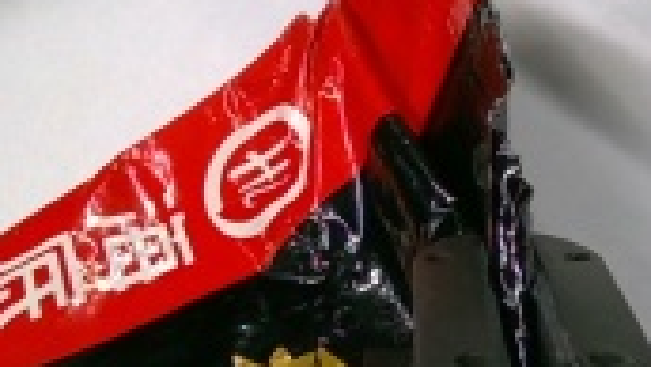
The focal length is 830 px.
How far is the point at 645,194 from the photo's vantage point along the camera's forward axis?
13.9 centimetres

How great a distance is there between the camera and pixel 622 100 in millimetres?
154

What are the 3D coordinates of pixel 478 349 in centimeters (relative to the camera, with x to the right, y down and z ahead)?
(1.5, 1.6, 7.7)

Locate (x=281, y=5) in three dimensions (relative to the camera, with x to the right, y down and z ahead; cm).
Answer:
(-1.1, -4.8, 23.3)

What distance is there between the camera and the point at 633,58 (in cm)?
15.8

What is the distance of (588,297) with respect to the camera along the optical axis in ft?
0.278

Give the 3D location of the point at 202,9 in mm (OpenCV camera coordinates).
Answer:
(-35, -51, 253)

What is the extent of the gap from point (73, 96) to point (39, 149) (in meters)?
0.020

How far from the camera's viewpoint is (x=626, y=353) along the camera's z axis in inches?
2.90

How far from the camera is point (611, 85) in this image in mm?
158

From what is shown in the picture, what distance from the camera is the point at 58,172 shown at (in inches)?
9.43

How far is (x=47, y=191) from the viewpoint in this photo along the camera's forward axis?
236 millimetres

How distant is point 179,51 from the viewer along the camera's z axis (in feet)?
0.806
